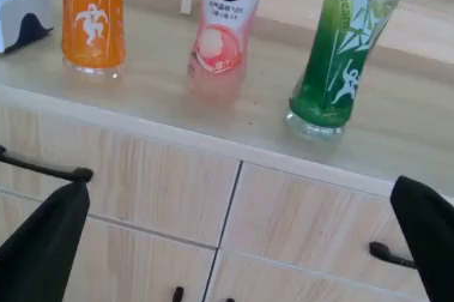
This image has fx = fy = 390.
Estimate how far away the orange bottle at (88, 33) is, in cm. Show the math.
True size ≈ 6.3 cm
Opposite edges: (62, 33), (123, 33)
Size in the image = 123 − 62 = 61 px
Depth = focal length × true size / size in the image = 390 × 6.3 / 61 = 40.3 cm
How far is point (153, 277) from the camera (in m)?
0.571
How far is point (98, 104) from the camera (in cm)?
41.6
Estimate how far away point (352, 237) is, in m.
0.464
